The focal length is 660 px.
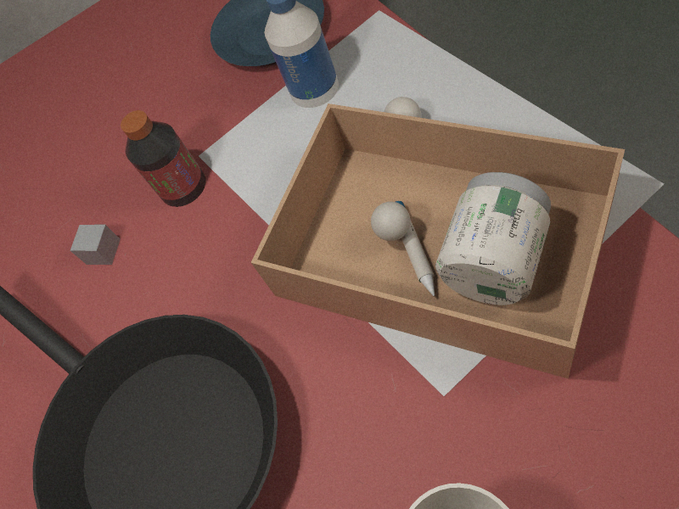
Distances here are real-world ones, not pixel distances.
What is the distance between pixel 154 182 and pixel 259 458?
1.081ft

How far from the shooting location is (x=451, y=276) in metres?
0.603

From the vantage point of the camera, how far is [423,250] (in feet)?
2.220

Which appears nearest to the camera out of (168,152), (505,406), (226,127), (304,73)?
(505,406)

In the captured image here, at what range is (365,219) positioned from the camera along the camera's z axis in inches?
28.00

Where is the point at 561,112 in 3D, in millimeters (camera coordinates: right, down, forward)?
(622, -399, 1846)

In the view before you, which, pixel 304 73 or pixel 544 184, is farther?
pixel 304 73

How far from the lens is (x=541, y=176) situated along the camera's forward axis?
2.200ft

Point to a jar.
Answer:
(496, 238)

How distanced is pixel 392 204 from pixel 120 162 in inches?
15.32

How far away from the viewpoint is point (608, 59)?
1.897 m

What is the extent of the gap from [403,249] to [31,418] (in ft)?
1.404

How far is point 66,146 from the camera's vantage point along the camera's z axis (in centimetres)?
88.0

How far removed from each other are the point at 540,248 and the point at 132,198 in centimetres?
49.0

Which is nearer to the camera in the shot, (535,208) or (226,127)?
(535,208)

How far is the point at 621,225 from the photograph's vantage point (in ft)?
2.114

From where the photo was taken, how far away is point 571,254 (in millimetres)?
637

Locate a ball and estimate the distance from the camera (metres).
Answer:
(390, 220), 0.644 metres

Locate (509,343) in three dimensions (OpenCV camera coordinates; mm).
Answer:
(146, 77, 564)

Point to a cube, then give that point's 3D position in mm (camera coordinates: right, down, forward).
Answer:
(95,244), at (-274, -11, 740)

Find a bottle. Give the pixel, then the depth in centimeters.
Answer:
(162,159), 71.4 centimeters
